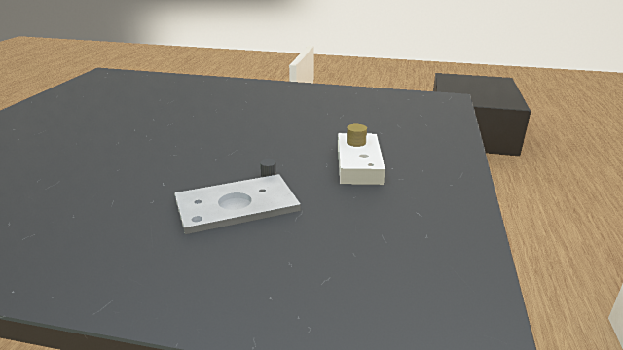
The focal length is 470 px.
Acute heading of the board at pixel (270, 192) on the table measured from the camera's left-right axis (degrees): 22
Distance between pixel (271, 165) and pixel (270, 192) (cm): 5.3
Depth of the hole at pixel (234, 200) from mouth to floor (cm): 0.8
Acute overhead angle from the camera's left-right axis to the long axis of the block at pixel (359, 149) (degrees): 89
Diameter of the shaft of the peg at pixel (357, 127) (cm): 3.0
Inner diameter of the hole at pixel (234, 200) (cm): 4.1
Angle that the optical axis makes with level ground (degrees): 28
